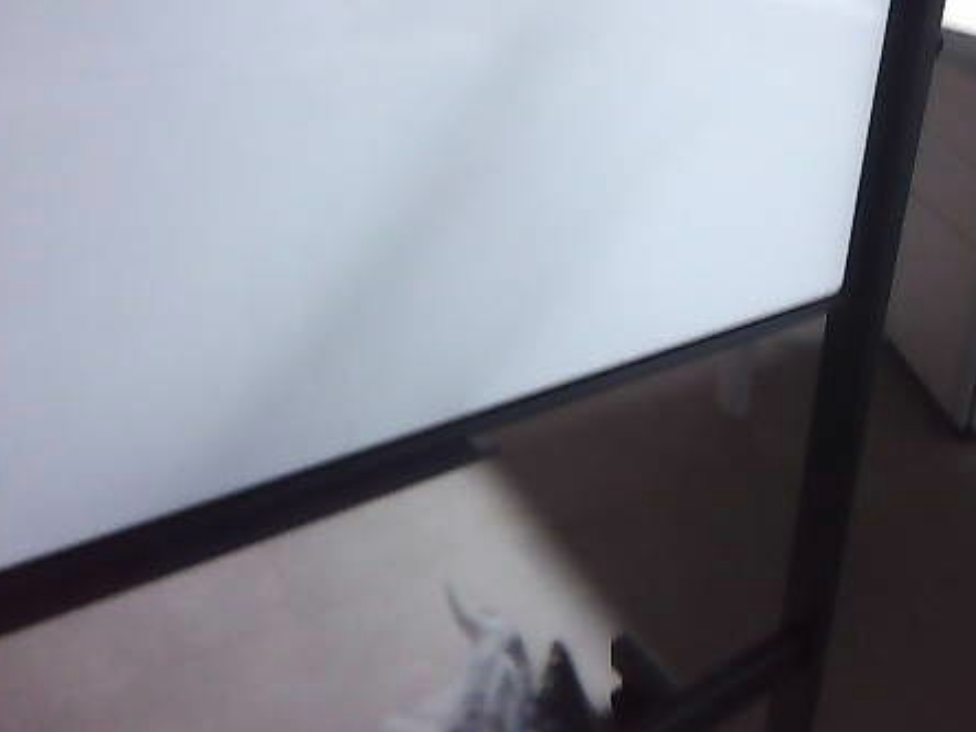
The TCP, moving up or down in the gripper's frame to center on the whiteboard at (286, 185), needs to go 10 cm down.
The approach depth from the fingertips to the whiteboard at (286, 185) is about 34 cm.
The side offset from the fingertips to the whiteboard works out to 14 cm to the left.
